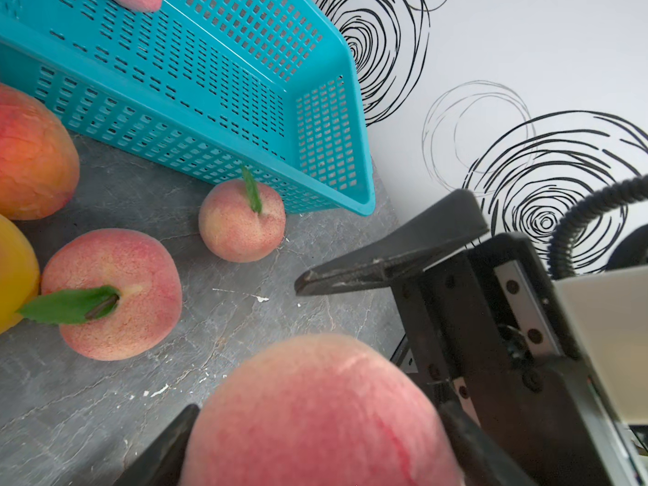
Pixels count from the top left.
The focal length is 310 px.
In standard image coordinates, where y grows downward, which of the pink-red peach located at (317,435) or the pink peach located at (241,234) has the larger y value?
the pink-red peach
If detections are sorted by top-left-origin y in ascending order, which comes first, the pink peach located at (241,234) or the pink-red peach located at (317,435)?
the pink peach
